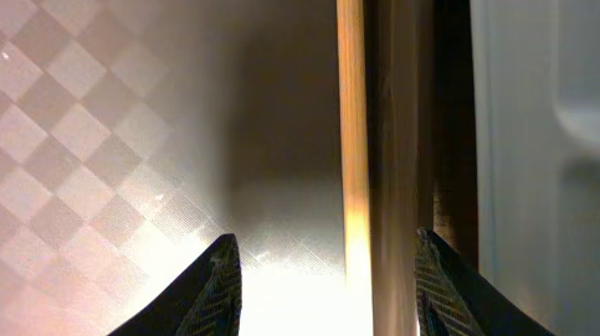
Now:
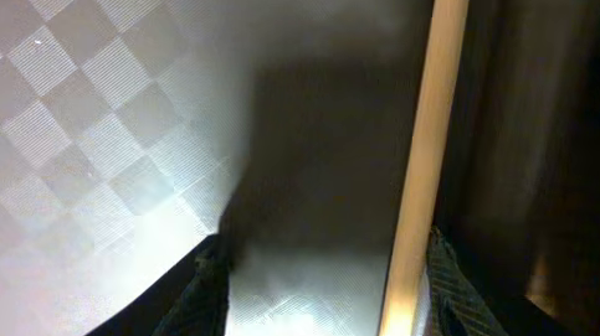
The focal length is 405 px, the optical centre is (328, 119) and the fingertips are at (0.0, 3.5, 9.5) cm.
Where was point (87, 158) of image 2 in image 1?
[65, 146]
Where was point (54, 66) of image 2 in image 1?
[23, 72]
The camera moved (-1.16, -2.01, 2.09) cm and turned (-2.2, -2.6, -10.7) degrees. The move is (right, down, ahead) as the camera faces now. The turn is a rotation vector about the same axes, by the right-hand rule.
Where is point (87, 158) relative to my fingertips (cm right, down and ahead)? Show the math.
In image 1: (65, 146)
Lens distortion: small
Without the rotation = (65, 146) rotated by (2.2, 2.6, 10.7) degrees = (91, 84)
Disparity in y = 84 − 158 = -74 px
Pixels from centre = 84 − 119 = -35 px
Depth = (focal length × move down − pixels from centre × move ahead) ÷ disparity = (405 × (-2.01) − (-35) × 2.09) ÷ (-74) = (-814.05 − (-73.15)) ÷ (-74) = -740.9 ÷ (-74) = 10.0 cm
Right of the camera = (x − centre x) × depth ÷ focal length = (87 − 328) × 10.0 ÷ 405 = -6.0 cm
Down from the camera = (y − centre y) × depth ÷ focal length = (158 − 119) × 10.0 ÷ 405 = 1.0 cm
From the fingertips = (right, down, depth) − fingertips = (-6.0, 1.0, 10.0) − (0.0, 3.5, 9.5) = (-6.0, -2.5, 0.5) cm
Between the fingers? no
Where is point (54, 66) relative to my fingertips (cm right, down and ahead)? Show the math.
In image 1: (23, 72)
Lens distortion: small
Without the rotation = (23, 72) rotated by (2.2, 2.6, 10.7) degrees = (64, 5)
Disparity in y = 5 − 66 = -61 px
Pixels from centre = 5 − 119 = -114 px
Depth = (focal length × move down − pixels from centre × move ahead) ÷ disparity = (405 × (-2.01) − (-114) × 2.09) ÷ (-61) = (-814.05 − (-238.26)) ÷ (-61) = -575.79 ÷ (-61) = 9.4 cm
Right of the camera = (x − centre x) × depth ÷ focal length = (54 − 328) × 9.4 ÷ 405 = -6.4 cm
Down from the camera = (y − centre y) × depth ÷ focal length = (66 − 119) × 9.4 ÷ 405 = -1.2 cm
From the fingertips = (right, down, depth) − fingertips = (-6.4, -1.2, 9.4) − (0.0, 3.5, 9.5) = (-6.4, -4.7, -0.1) cm
Between the fingers? no
